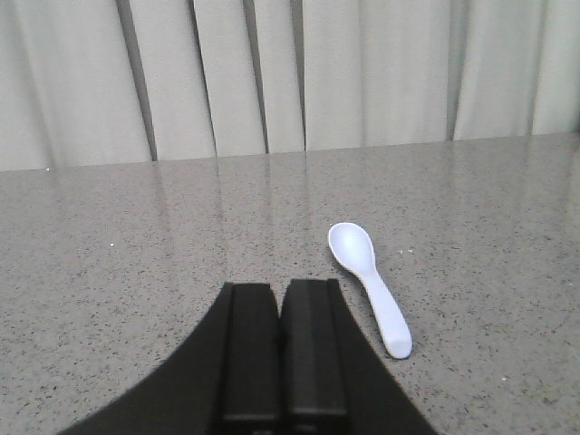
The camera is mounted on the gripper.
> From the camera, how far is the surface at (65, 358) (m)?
About 0.300 m.
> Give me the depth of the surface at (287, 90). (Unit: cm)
The depth is 67.8 cm.
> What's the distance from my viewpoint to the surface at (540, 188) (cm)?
Maybe 51.0 cm.
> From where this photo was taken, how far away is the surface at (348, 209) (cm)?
Depth: 49.5 cm.
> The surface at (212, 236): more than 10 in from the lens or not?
Yes
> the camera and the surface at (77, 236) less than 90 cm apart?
Yes
